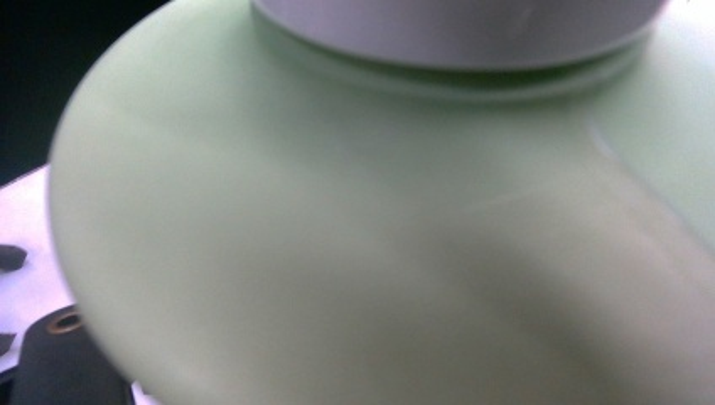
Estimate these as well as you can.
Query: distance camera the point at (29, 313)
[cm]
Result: 30.9 cm
